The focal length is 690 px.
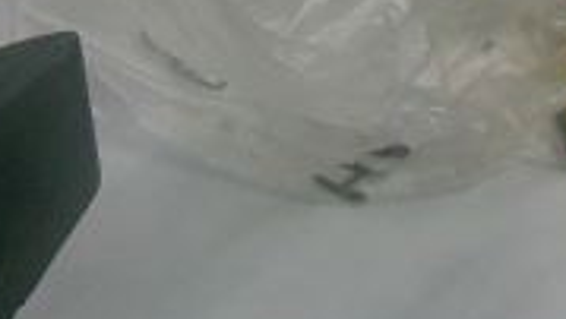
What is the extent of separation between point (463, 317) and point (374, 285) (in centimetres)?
2.2

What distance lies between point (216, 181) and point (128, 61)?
0.044m

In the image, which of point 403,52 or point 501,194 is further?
point 501,194

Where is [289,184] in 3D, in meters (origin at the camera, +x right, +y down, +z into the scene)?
(0.002, 0.006, 0.180)

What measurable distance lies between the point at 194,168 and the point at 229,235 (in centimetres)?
2.2

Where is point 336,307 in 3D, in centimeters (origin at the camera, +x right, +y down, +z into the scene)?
(1.3, 3.4, 16.2)

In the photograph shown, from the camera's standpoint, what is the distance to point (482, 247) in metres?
0.170

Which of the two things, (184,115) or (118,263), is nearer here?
(118,263)

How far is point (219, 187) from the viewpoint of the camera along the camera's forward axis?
0.181 metres

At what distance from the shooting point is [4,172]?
0.075 meters

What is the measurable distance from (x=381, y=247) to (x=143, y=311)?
0.185 ft

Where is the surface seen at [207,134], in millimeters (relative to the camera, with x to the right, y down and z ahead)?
(-20, -7, 188)

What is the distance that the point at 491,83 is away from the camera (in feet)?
0.531

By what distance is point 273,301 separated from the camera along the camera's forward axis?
0.162 m

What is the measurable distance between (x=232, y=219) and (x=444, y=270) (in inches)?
2.10

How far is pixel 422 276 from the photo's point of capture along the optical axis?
0.544ft

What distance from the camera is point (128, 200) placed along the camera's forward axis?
0.585 feet

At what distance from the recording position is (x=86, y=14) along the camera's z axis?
0.194 m

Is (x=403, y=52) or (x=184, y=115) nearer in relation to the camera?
(x=403, y=52)

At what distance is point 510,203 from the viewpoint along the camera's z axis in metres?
0.178
